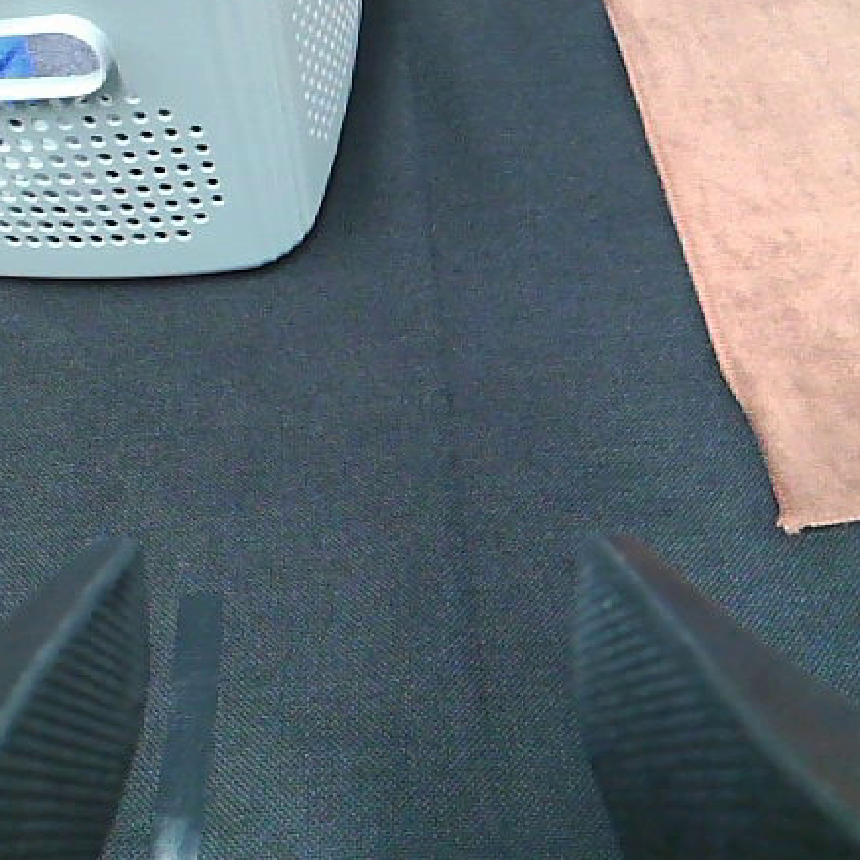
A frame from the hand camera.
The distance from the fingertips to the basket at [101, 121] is 302 millimetres.
